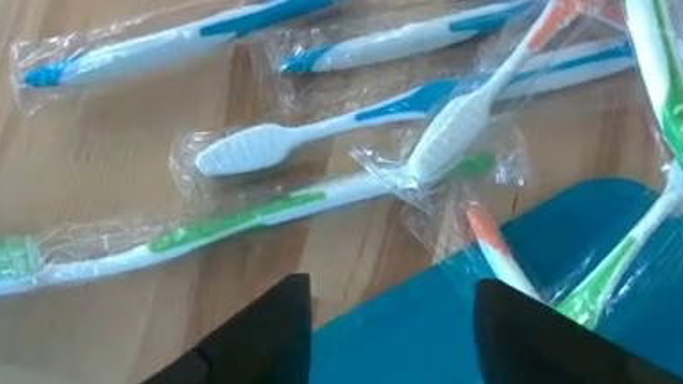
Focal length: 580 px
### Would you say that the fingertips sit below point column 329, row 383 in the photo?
No

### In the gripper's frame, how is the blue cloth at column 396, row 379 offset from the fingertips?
Right 8 mm, then down 62 mm, then forward 65 mm

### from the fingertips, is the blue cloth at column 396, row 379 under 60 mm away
No

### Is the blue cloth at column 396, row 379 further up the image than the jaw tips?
No

